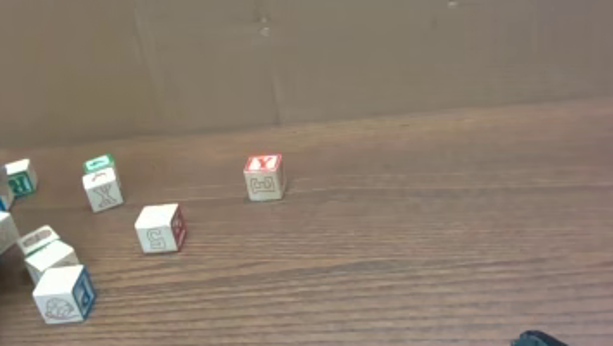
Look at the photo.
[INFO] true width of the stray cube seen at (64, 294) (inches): 1.7
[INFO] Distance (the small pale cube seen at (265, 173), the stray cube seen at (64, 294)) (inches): 7.6
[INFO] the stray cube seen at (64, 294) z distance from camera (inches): 15.5
